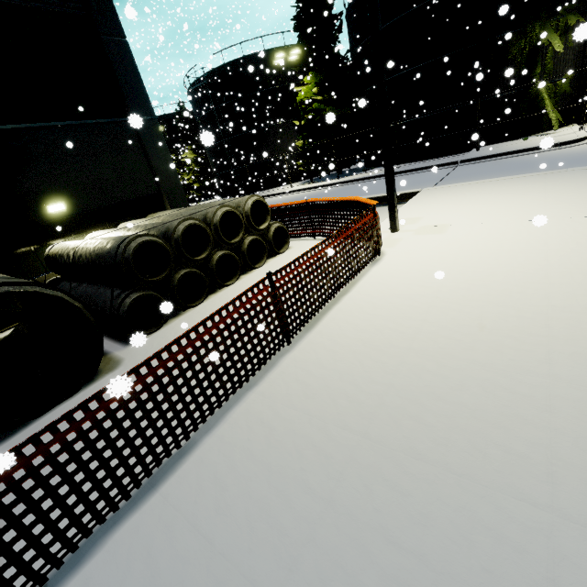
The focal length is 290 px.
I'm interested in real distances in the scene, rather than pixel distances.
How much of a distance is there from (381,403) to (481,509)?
1071 mm

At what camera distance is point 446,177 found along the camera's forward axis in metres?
14.5

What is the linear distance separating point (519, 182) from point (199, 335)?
10824 mm

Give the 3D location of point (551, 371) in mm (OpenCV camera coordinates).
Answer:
(2392, 726, 2719)

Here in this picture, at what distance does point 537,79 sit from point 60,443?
27.0m

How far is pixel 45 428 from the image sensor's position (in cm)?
205

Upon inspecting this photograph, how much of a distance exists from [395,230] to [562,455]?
620 centimetres

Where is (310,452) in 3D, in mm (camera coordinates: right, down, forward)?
(148, 1385, 2555)

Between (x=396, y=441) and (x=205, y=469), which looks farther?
(x=205, y=469)

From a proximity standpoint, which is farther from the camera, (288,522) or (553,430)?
(553,430)

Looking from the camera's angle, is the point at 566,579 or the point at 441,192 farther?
the point at 441,192

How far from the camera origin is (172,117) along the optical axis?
42031 mm

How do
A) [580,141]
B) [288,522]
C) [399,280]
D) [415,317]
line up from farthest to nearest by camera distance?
[580,141] > [399,280] > [415,317] > [288,522]

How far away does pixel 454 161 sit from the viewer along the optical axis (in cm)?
1703

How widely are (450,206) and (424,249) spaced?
3.46 metres

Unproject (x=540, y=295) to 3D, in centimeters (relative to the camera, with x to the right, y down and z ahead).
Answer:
(319, 3, 379)

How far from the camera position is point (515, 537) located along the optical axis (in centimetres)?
175

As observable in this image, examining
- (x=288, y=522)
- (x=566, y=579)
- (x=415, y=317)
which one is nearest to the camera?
(x=566, y=579)

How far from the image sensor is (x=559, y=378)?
2.64 metres

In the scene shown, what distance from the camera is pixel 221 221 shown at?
314 inches

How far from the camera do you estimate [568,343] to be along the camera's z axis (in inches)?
117

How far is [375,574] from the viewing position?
5.72 ft

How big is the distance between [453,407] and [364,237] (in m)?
3.72
